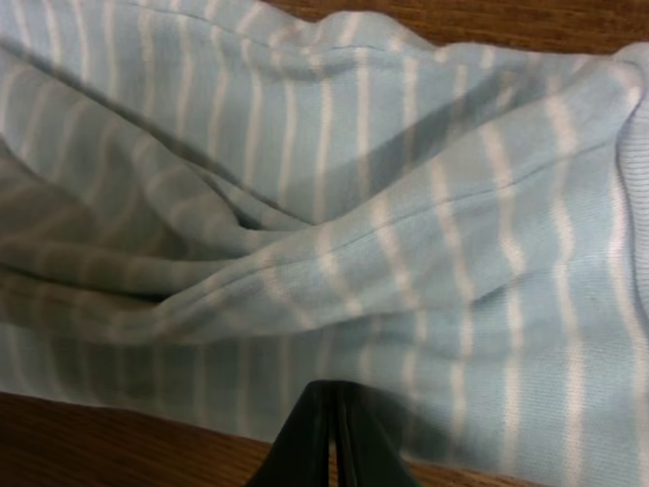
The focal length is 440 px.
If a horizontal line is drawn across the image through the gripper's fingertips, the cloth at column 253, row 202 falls above it.
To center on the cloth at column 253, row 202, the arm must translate left.
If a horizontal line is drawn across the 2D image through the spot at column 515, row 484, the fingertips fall above it.
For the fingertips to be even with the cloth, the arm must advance 1.0 inches.
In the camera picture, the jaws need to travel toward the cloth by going up.
